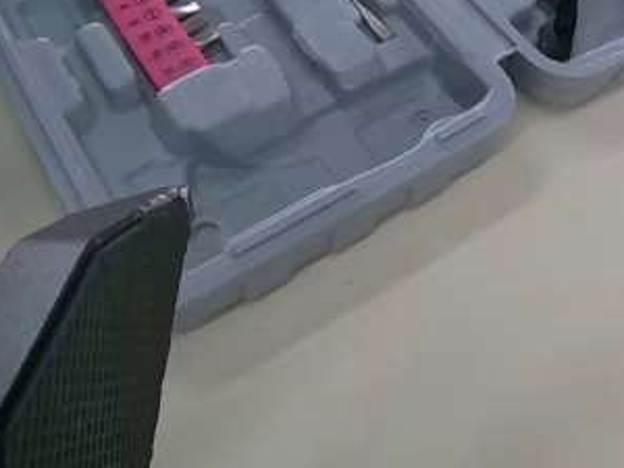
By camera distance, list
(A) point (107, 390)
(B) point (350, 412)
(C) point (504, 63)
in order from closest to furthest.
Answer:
(A) point (107, 390) → (B) point (350, 412) → (C) point (504, 63)

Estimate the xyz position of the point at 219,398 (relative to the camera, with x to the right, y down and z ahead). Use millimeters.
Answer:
(-21, 39, 205)

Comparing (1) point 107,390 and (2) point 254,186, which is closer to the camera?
(1) point 107,390

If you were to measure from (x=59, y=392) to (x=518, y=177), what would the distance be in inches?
7.18

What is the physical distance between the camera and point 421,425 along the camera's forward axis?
0.656ft

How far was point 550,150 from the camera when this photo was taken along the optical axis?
0.769 ft

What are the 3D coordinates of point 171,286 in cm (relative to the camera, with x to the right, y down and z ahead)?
(-1.6, 0.6, 9.9)

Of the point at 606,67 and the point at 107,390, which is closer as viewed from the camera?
the point at 107,390

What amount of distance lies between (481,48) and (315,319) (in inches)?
3.56

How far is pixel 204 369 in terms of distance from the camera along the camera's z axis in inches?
8.23

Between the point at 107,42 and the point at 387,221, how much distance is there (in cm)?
9.8

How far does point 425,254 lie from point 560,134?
0.190 ft

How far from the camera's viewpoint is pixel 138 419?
8.7 centimetres

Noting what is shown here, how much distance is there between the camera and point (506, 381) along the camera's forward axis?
0.203m

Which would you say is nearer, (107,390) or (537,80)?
(107,390)

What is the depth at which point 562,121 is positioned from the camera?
23.9 centimetres

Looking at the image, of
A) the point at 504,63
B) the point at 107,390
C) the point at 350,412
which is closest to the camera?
the point at 107,390

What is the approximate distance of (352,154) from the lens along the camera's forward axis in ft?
0.752

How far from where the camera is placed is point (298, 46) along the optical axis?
0.807 feet

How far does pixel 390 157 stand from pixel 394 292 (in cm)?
4.1

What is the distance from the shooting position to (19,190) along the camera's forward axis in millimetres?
240

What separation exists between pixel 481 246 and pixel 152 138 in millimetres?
96

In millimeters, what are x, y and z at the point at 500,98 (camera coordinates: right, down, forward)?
(52, -37, 220)
